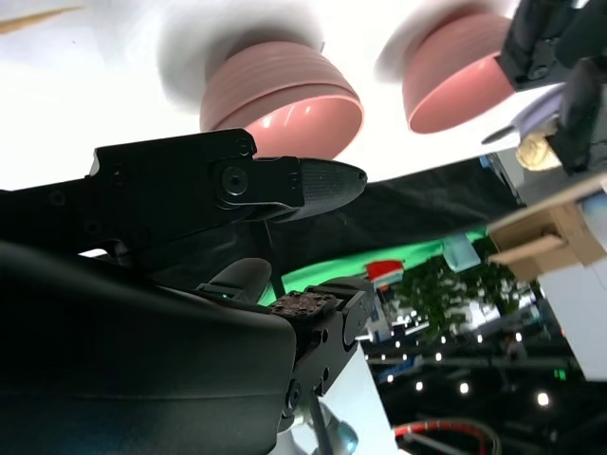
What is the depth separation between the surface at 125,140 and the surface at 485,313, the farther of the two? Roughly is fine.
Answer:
Subtracting the depth of the surface at 125,140 from that of the surface at 485,313 gives 13 feet.
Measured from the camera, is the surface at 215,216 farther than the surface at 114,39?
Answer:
no
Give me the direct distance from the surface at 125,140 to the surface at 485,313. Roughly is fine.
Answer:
The straight-line distance between the surface at 125,140 and the surface at 485,313 is 15 feet.
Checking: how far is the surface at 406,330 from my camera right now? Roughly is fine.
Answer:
The depth of the surface at 406,330 is 15 feet.
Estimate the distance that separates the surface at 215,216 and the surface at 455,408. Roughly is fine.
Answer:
As the crow flies, the surface at 215,216 to the surface at 455,408 is 17 feet.
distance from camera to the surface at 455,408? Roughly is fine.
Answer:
The image puts the surface at 455,408 at a depth of 15 feet.
